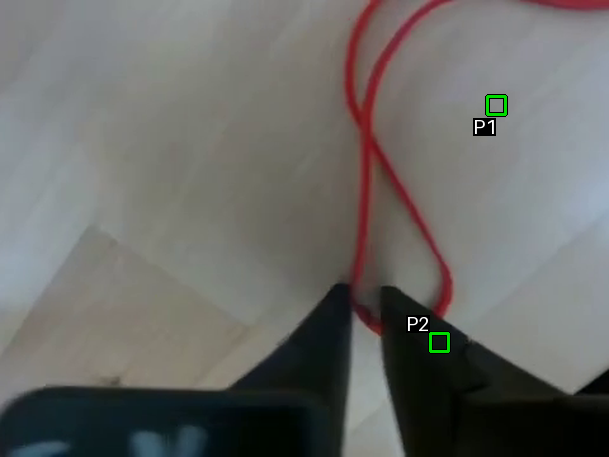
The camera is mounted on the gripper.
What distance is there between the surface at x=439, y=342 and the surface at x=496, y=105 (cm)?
5
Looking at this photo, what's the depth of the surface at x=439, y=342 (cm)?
7
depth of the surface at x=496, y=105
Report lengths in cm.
8
